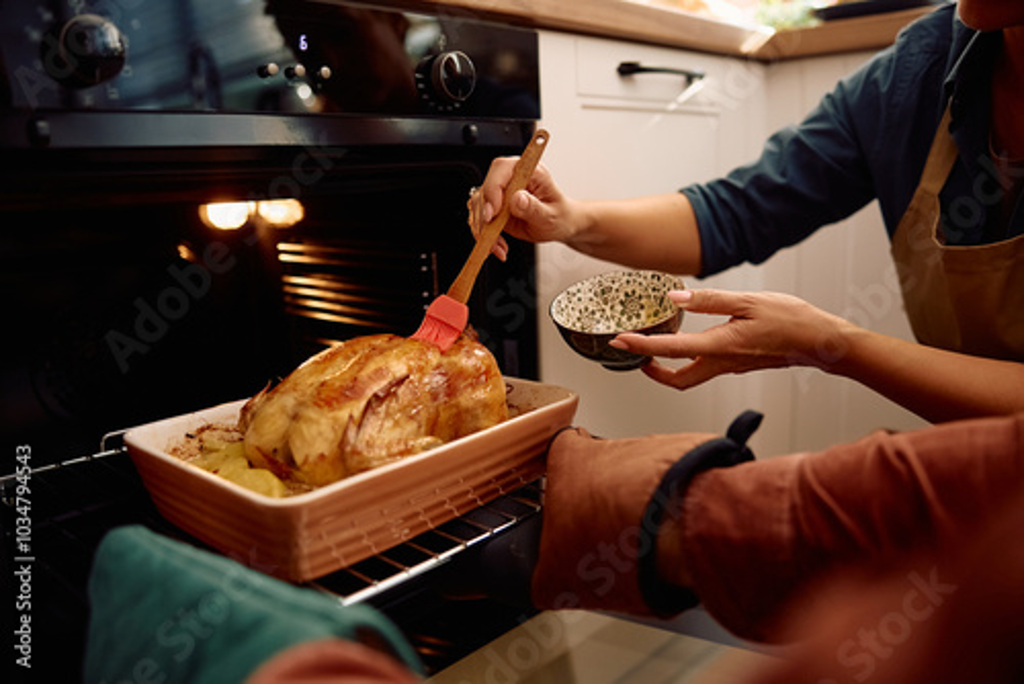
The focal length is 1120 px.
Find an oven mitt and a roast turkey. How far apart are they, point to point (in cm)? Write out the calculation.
Oven mitt: at (619, 515), depth ≈ 82.1 cm
Roast turkey: at (371, 406), depth ≈ 90.8 cm
Gap across the image ≈ 20.7 cm
Depth gap = 90.8 - 82.1 = 8.7 cm
Total distance = sqrt(gap across the image^2 + depth gap^2) = sqrt(20.7^2 + 8.7^2) = 22.5 cm
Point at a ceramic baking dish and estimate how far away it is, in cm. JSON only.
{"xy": [347, 500], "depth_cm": 82.3}
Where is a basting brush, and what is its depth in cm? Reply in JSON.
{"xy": [457, 295], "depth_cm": 104.8}
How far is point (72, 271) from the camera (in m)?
1.042
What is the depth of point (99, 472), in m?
1.048
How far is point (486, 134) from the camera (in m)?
1.119
